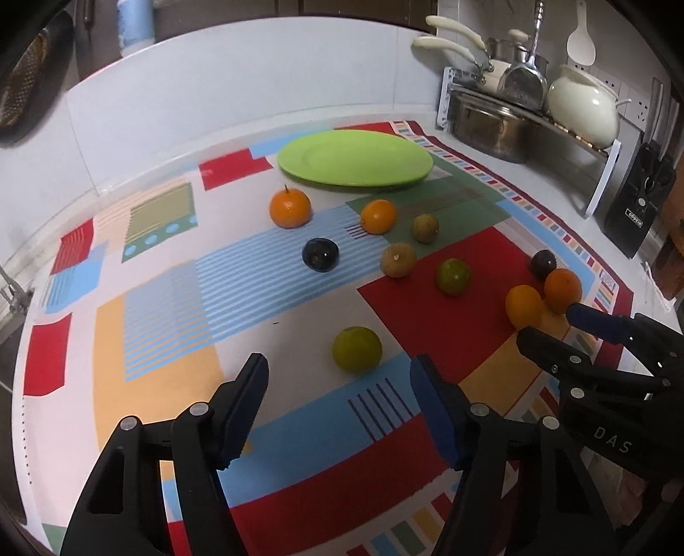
Question: I'm curious how wide the round yellow-green lime is.
[A] 2.9cm
[B] 1.3cm
Answer: [A] 2.9cm

Question: What's the distance to the patchwork cloth from the camera position?
[A] 25.9cm
[B] 18.5cm
[C] 13.2cm
Answer: [B] 18.5cm

Question: Next, the distance between the patchwork cloth seen at column 171, row 308 and the round yellow-green lime seen at column 357, row 349.
[A] 25.4cm
[B] 9.5cm
[C] 15.5cm
[D] 41.6cm
Answer: [C] 15.5cm

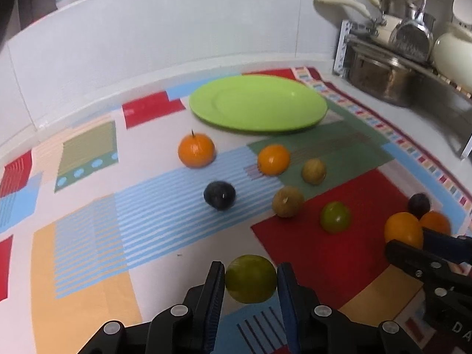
Question: I'm curious how wide the dark plum is.
[A] 5.3cm
[B] 2.9cm
Answer: [B] 2.9cm

Question: What's the distance to the stemmed tangerine from the camera position?
[A] 12.1cm
[B] 22.3cm
Answer: [B] 22.3cm

Question: Next, the distance between the green tomato seen at column 335, row 217 and the dark plum seen at column 219, row 195.
[A] 15.9cm
[B] 9.9cm
Answer: [B] 9.9cm

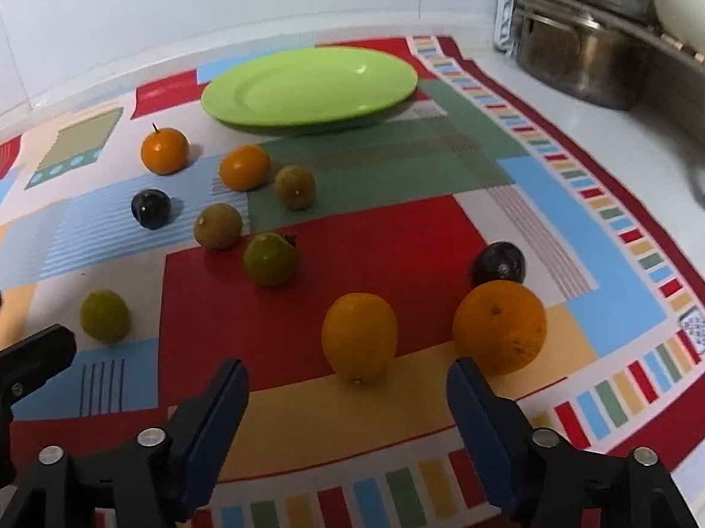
Question: What's the distance to the flat round green plate from the camera position?
[A] 57.5cm
[B] 21.1cm
[C] 34.8cm
Answer: [C] 34.8cm

Question: Next, the distance between the steel pot seen at column 579, row 55 and the dark purple plum seen at column 500, row 262.
[A] 63.3cm
[B] 35.4cm
Answer: [B] 35.4cm

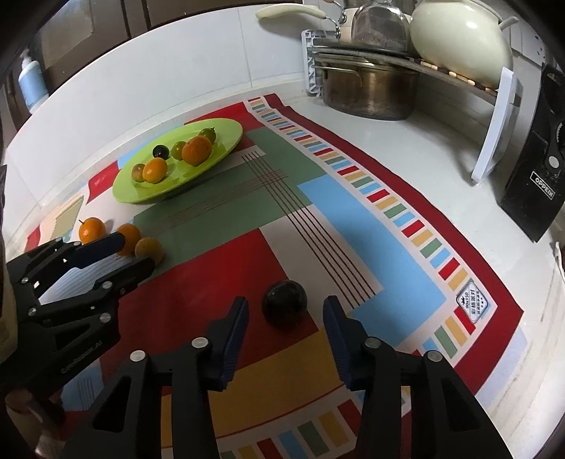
Question: What's the distance to the dark plum from the camera position?
[A] 3.6cm
[B] 21.6cm
[C] 6.5cm
[D] 11.9cm
Answer: [D] 11.9cm

Question: Next, the distance between the patterned mat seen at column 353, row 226 and the dark plum seen at column 285, row 304.
[A] 9.4cm
[B] 18.3cm
Answer: [A] 9.4cm

